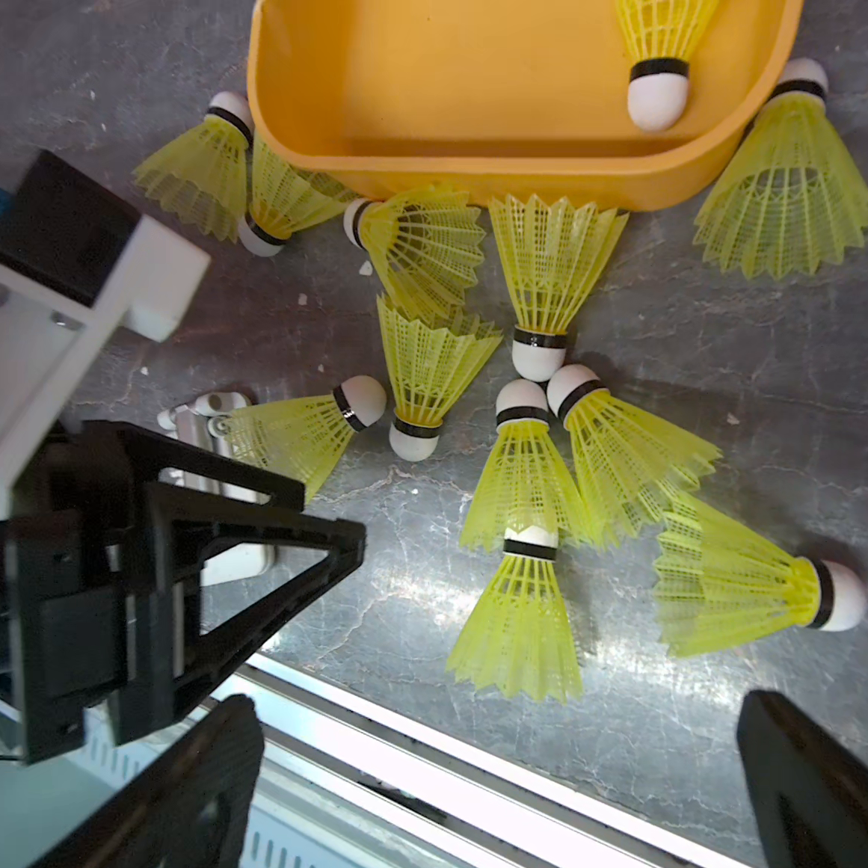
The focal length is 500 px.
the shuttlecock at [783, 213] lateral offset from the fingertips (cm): right: 11.4
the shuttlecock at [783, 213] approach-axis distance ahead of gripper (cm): 15.8
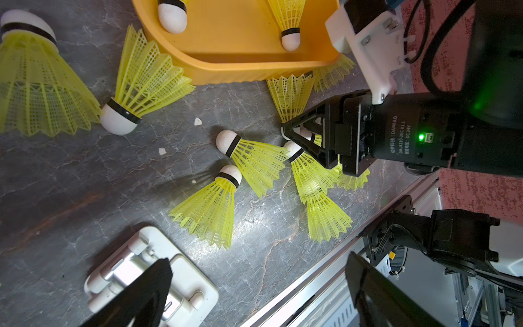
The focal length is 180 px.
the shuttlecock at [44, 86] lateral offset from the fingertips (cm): left: 15.3
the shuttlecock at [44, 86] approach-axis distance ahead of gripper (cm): 7.7
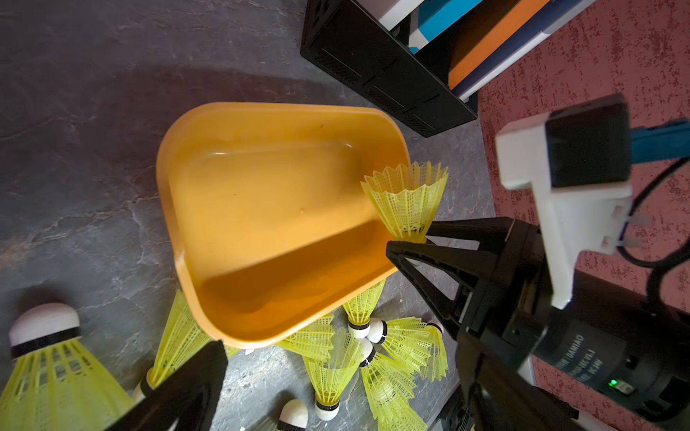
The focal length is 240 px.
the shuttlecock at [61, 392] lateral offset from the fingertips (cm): left: 15.5
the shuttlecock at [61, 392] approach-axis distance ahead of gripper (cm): 1.5
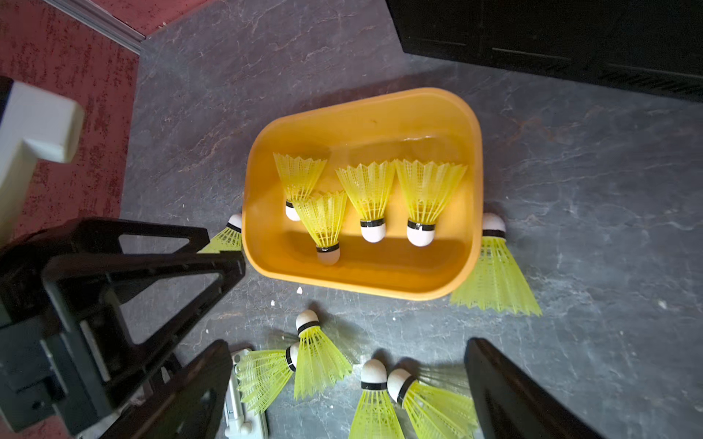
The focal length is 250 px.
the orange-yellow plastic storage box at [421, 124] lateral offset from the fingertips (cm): right: 7.3
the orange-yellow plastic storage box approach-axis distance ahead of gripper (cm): 19.9
